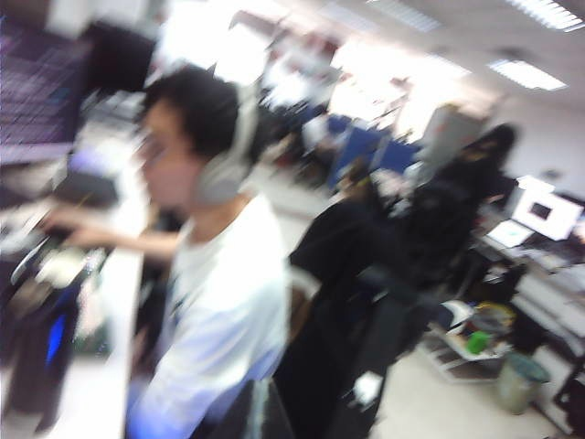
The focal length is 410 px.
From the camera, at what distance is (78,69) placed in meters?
1.287

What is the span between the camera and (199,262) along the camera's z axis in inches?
32.76

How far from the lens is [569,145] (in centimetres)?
622.8

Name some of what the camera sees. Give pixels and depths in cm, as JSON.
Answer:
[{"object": "white shirt", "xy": [220, 275], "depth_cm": 77.2}]

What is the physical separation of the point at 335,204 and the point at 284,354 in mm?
403

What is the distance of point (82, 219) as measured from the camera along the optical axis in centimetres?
113.0

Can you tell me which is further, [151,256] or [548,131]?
[548,131]

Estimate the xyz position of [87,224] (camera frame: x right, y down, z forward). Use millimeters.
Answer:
(-573, 10, 1122)

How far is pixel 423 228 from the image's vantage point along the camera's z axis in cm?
356.2

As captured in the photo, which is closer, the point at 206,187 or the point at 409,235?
the point at 206,187

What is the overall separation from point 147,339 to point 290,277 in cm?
41.4

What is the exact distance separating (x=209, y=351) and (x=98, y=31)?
7.568ft

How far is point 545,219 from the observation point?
140.91 inches

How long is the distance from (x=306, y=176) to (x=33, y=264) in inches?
224.54

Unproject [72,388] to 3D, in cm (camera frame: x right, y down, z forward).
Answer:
(-37.9, 27.9, 69.4)

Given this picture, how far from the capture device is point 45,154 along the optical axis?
1289mm

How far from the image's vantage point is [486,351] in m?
2.673

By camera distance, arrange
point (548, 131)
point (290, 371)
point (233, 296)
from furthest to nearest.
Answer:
point (548, 131), point (290, 371), point (233, 296)
